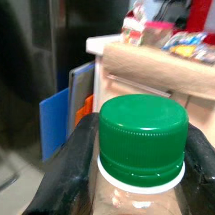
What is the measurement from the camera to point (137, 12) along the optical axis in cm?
48.8

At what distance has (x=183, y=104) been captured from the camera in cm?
45.0

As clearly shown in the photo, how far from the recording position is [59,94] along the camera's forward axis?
538 millimetres

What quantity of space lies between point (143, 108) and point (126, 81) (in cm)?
45.6

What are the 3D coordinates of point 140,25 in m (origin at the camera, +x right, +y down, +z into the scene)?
(0.093, -0.233, 0.499)

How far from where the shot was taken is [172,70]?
41.9 cm

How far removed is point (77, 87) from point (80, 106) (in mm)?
76

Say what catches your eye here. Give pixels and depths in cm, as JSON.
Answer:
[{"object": "green cap", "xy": [143, 130], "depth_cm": 5.4}]

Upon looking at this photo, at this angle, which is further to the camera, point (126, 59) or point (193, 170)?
point (126, 59)

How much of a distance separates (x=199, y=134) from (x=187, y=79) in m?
0.366

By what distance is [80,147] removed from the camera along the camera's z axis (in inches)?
2.61

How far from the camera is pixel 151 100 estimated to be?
0.072 metres

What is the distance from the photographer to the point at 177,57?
0.446m

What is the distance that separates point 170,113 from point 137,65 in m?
0.429

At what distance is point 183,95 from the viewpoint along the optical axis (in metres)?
0.432

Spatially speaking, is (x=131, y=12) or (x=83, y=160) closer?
(x=83, y=160)

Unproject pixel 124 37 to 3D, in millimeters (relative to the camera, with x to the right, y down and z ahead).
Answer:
(51, -212, 542)

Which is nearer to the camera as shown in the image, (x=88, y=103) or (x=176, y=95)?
(x=176, y=95)
